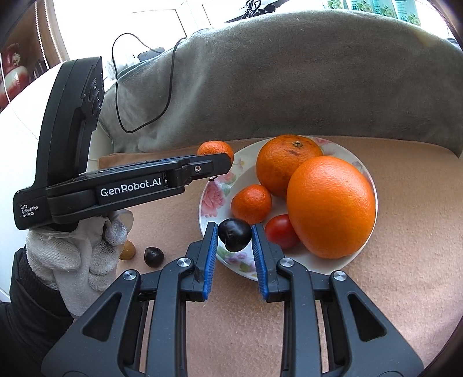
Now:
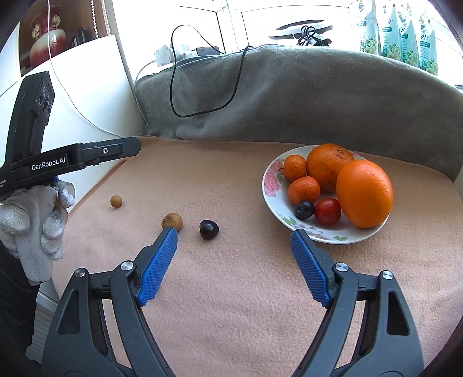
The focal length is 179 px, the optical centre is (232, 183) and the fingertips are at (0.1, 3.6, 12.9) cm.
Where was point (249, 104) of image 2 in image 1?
[189, 104]
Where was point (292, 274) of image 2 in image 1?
[235, 312]
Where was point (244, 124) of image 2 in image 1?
[191, 128]
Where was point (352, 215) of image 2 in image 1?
[307, 243]
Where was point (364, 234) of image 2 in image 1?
[330, 265]
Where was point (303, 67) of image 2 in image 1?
[237, 45]
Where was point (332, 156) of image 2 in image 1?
[284, 154]
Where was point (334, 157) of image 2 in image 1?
[287, 155]
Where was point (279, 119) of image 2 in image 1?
[226, 114]
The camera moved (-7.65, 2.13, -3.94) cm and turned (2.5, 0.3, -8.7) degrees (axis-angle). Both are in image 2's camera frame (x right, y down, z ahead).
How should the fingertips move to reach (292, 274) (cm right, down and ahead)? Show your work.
Same point in image 1: (235, 312)
Lens distortion: too large to triangulate
Depth by eye ≈ 15.8 cm
Right of the camera ≈ 6.1 cm
Down from the camera ≈ 9.3 cm
Offset = (right, down, depth) − fingertips = (6.1, 9.3, 15.8) − (0.1, 3.6, 12.9) = (6.0, 5.7, 2.9) cm
Between the fingers? no
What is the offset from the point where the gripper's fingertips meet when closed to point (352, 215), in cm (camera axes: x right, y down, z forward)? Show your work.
Same point in image 1: (307, 243)
Lens distortion: too large to triangulate
Depth by eye ≈ 14.8 cm
Right of the camera ≈ 12.0 cm
Down from the camera ≈ 3.2 cm
Offset = (right, down, depth) − fingertips = (12.0, 3.2, 14.8) − (0.1, 3.6, 12.9) = (11.9, -0.4, 1.9) cm
Between the fingers? no
